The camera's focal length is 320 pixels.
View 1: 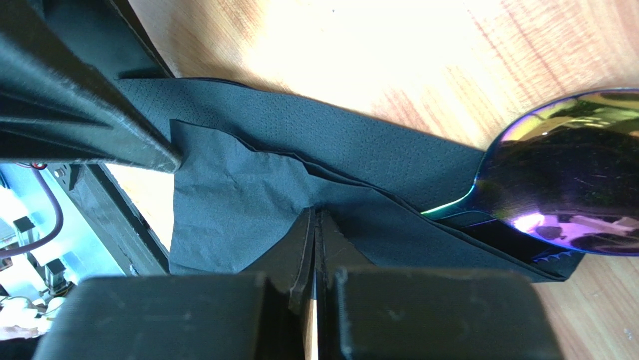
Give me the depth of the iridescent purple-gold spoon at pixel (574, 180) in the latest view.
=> about 7.9 centimetres
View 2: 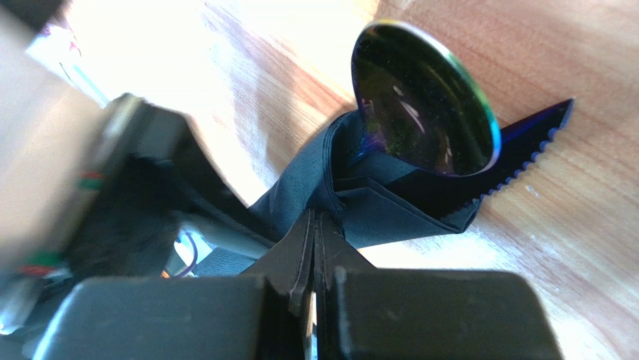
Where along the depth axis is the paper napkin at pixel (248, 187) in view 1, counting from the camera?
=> about 15.9 centimetres
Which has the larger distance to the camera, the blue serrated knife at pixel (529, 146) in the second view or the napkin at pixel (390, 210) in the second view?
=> the napkin
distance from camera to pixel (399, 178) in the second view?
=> about 10.6 centimetres
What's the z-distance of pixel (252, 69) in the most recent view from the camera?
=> about 13.7 centimetres
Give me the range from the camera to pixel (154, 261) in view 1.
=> about 32.8 centimetres
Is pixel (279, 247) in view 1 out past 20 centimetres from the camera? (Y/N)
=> N
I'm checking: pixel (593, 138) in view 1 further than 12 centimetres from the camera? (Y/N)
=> N
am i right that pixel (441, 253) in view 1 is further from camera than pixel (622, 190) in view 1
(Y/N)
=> Y
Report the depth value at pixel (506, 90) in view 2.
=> about 6.9 centimetres
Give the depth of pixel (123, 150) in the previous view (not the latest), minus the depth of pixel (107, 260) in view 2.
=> 3.0 centimetres
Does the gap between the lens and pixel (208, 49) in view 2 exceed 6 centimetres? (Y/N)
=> Y
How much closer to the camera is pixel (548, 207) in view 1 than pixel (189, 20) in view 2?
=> 6.6 centimetres
